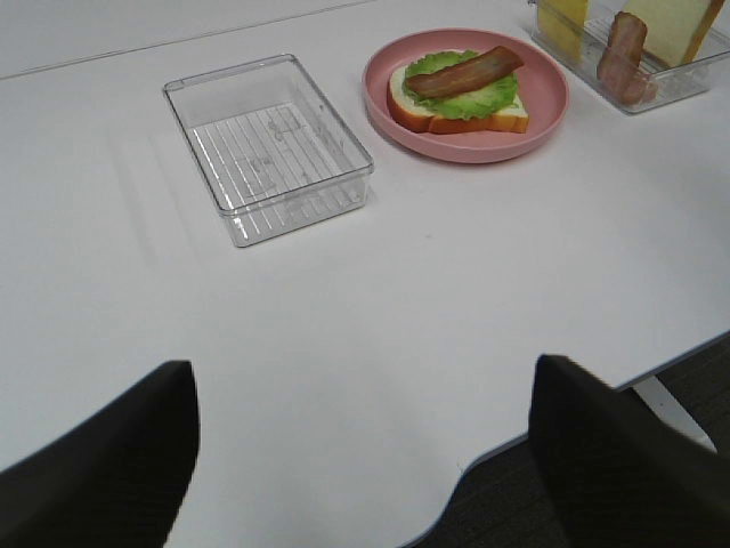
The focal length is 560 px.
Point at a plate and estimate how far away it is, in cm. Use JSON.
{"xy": [543, 86], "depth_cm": 59.7}
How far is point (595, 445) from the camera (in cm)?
9.3
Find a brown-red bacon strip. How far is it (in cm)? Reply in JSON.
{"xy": [464, 77], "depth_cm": 56.4}
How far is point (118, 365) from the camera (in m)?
0.397
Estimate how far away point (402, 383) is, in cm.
39.2
